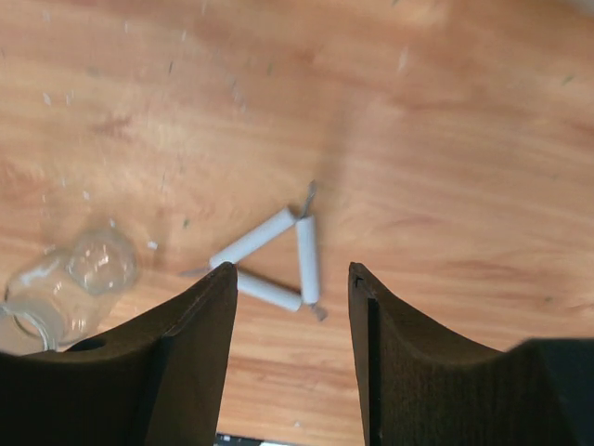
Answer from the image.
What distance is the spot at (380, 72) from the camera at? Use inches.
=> About 8.3 inches
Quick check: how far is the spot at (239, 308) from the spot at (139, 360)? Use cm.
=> About 19.5 centimeters
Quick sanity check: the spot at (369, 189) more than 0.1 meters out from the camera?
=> Yes
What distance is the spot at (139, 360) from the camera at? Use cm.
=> About 6.5 centimeters
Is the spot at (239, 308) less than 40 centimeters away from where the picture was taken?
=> Yes
